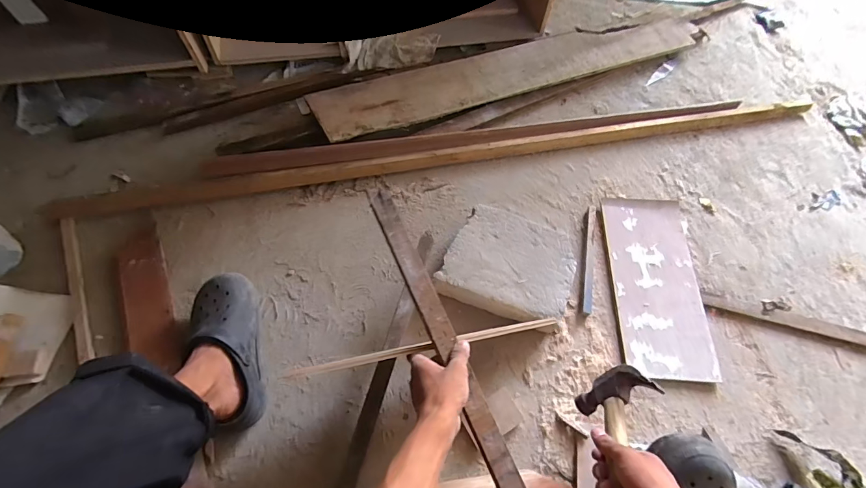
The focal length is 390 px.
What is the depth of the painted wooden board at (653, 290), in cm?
82.0
